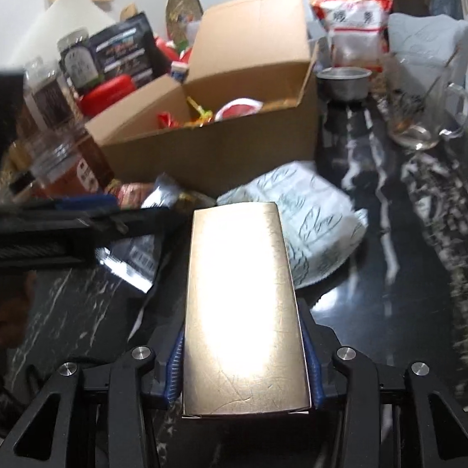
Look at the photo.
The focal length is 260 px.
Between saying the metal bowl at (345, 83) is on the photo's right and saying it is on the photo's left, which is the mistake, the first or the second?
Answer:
The second.
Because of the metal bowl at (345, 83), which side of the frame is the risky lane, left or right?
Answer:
Right.
